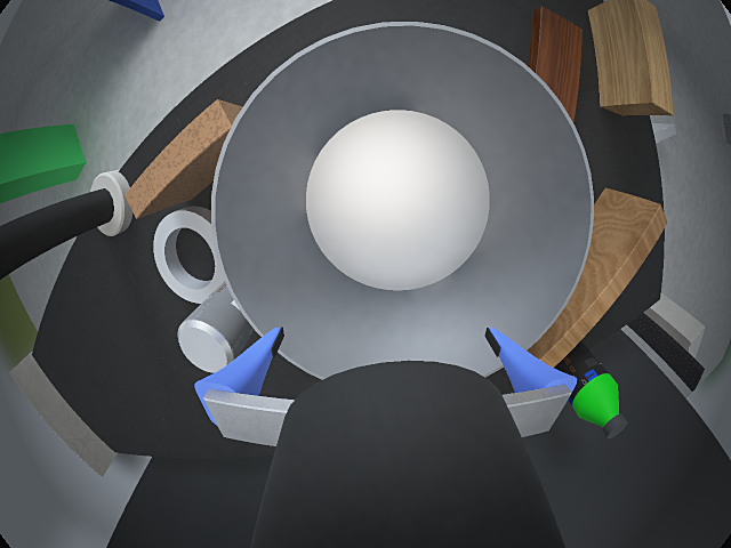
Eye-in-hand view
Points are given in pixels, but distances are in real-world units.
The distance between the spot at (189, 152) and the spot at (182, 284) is 0.19 m.
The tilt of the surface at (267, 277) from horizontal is 78 deg.
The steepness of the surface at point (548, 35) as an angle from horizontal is 0 deg.
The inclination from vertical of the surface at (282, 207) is 17 deg.
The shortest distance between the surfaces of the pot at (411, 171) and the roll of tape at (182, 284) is 0.08 m.
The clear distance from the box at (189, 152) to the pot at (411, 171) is 0.02 m.
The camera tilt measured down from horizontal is 66 deg.
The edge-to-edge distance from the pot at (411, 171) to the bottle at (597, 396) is 0.17 m.
